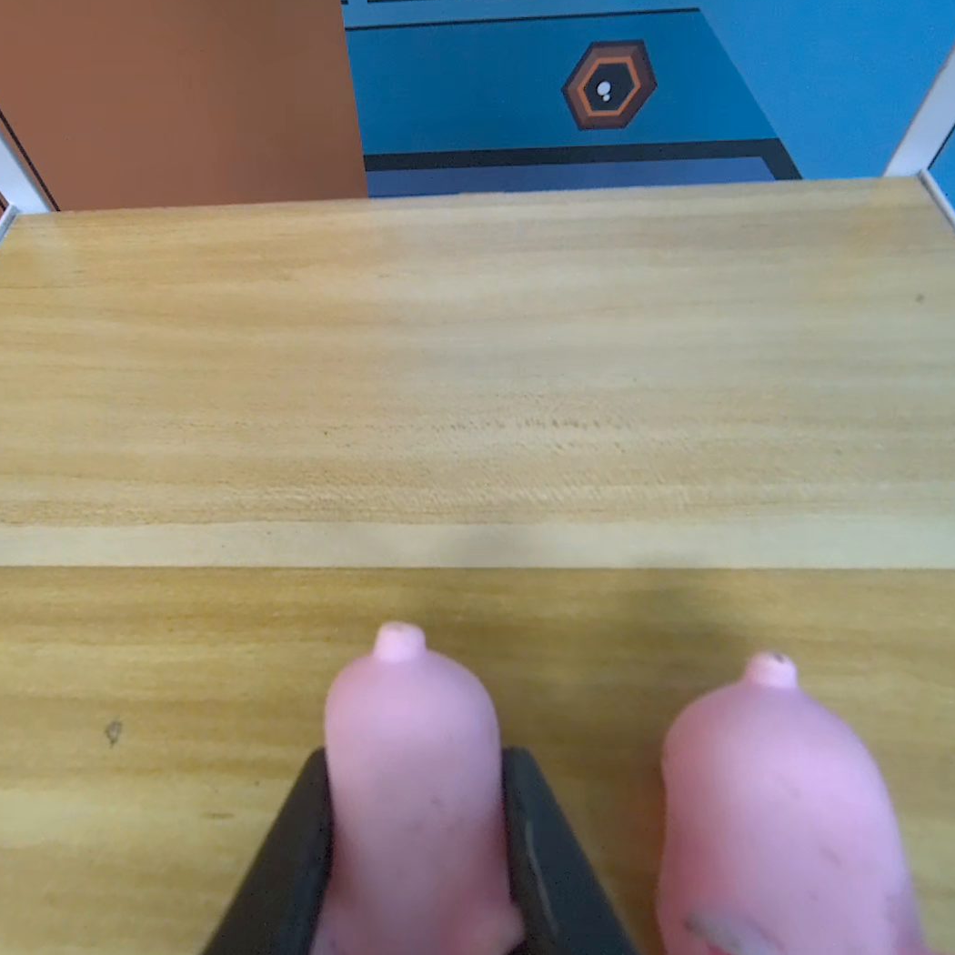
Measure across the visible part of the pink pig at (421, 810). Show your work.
Physical span: about 2.2 cm
Opposite edges: (331, 804), (500, 817)
Apparent span = sqrt((500 - 331)^2 + (817 - 804)^2) = 169 px
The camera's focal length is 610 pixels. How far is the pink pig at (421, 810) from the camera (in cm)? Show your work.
Distance = focal length * physical span / apparent span = 610 * 2.2 / 169 = 7.9 cm
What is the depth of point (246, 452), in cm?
14.7
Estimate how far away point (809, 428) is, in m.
0.14
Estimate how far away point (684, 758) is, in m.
0.09
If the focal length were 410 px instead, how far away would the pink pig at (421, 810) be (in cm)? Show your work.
Distance = focal length * physical span / apparent span = 410 * 2.2 / 169 = 5.3 cm
